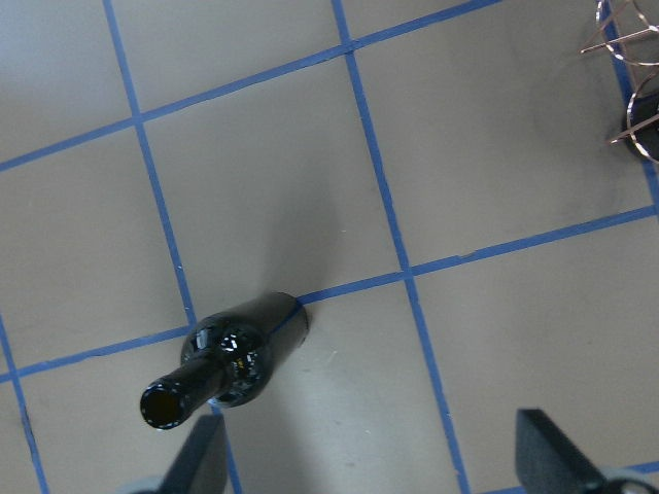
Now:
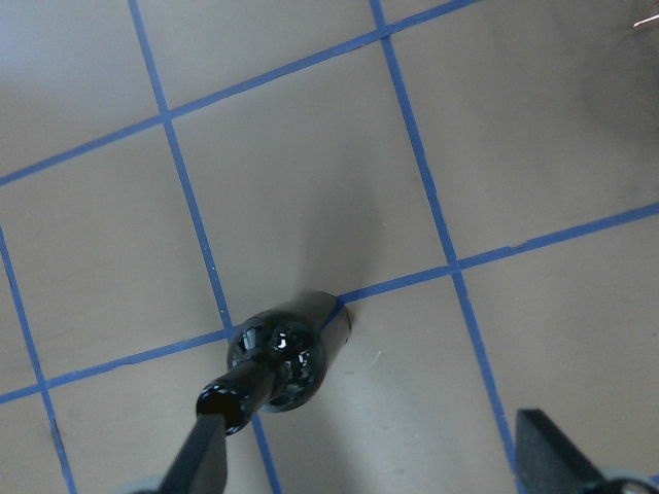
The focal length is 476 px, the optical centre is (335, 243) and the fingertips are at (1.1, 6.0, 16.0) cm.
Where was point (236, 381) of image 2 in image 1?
[180, 379]
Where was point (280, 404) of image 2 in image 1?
[230, 400]
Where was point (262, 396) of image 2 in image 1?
[206, 393]
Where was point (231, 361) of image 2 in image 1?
[183, 358]
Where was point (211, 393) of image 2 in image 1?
[154, 391]
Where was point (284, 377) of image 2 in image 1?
[230, 375]
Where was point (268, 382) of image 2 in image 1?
[216, 379]
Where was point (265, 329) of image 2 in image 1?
[217, 330]
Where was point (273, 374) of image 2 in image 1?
[221, 372]
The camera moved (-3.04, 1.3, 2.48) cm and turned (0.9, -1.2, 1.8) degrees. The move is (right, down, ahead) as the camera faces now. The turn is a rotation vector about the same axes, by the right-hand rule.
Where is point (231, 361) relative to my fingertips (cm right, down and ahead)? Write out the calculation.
Match in image 1: (183, 358)
Lens distortion: small
With the camera's turn undone = (183, 358) rotated by (-0.9, 1.2, -1.8) degrees = (197, 370)
Disparity in x = 197 − 231 = -34 px
Pixels from centre = 197 − 335 = -138 px
Depth = (focal length × move right − pixels from centre × move ahead) / disparity = (476 × (-3.04) − (-138) × 2.48) / (-34) = (-1447.04 − (-342.24)) / (-34) = -1104.8 / (-34) = 32.5 cm
Right of the camera = (x − centre x) × depth / focal length = (231 − 335) × 32.5 / 476 = -7.1 cm
Down from the camera = (y − centre y) × depth / focal length = (361 − 243) × 32.5 / 476 = 8.1 cm
From the fingertips = (right, down, depth) − fingertips = (-7.1, 8.1, 32.5) − (1.1, 6.0, 16.0) = (-8.2, 2.1, 16.5) cm
Between the fingers? no
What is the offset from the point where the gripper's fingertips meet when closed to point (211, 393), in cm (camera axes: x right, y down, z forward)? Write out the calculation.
Match in image 1: (154, 391)
Lens distortion: small
With the camera's turn undone = (154, 391) rotated by (-0.9, 1.2, -1.8) degrees = (169, 404)
Disparity in x = 169 − 211 = -42 px
Pixels from centre = 169 − 335 = -166 px
Depth = (focal length × move right − pixels from centre × move ahead) / disparity = (476 × (-3.04) − (-166) × 2.48) / (-42) = (-1447.04 − (-411.68)) / (-42) = -1035.36 / (-42) = 24.7 cm
Right of the camera = (x − centre x) × depth / focal length = (211 − 335) × 24.7 / 476 = -6.4 cm
Down from the camera = (y − centre y) × depth / focal length = (393 − 243) × 24.7 / 476 = 7.8 cm
From the fingertips = (right, down, depth) − fingertips = (-6.4, 7.8, 24.7) − (1.1, 6.0, 16.0) = (-7.5, 1.8, 8.7) cm
Between the fingers? no
